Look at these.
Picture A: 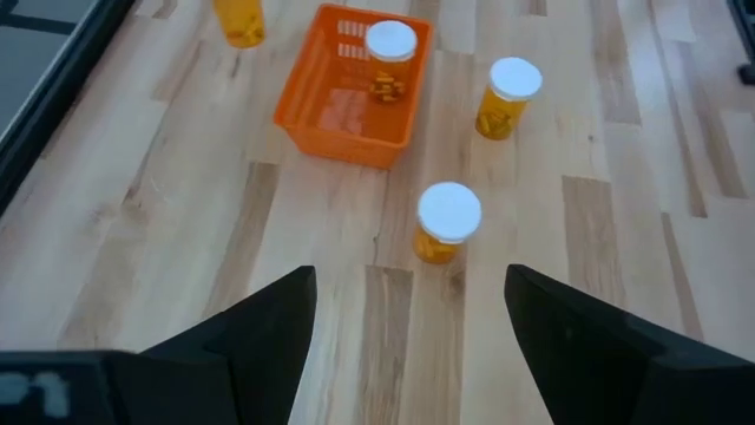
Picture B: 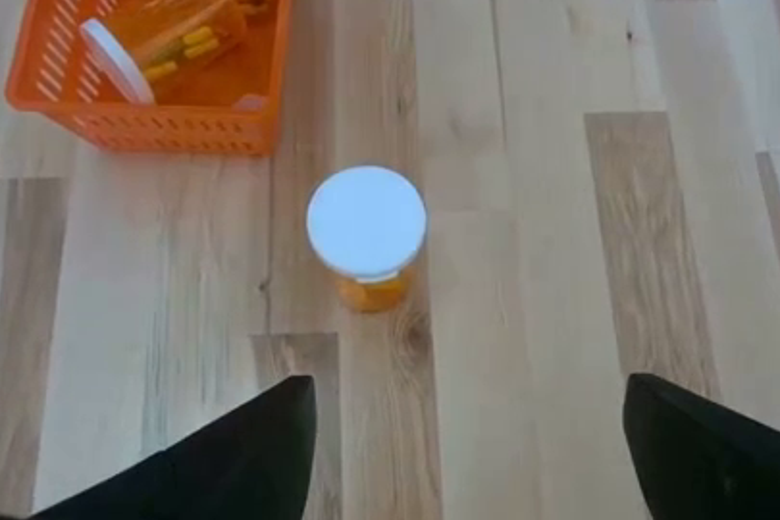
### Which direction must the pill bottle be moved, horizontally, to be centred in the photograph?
Right

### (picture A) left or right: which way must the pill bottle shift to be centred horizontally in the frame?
Left

